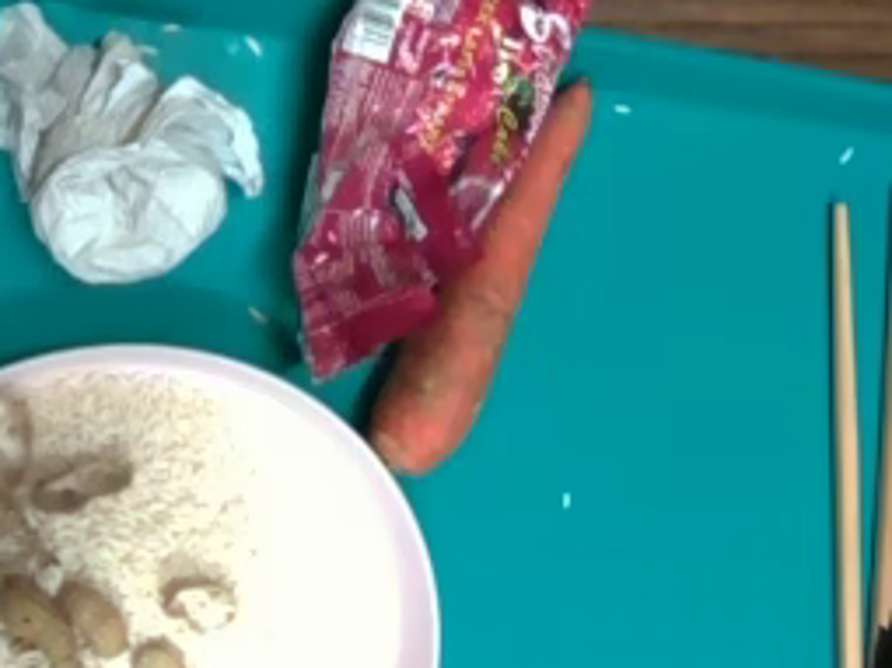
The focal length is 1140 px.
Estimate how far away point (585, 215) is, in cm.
36.6
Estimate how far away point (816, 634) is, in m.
0.401
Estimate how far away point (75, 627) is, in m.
0.316
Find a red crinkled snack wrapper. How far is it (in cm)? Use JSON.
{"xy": [459, 29], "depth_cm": 31.7}
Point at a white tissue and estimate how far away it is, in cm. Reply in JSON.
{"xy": [127, 152], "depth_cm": 29.8}
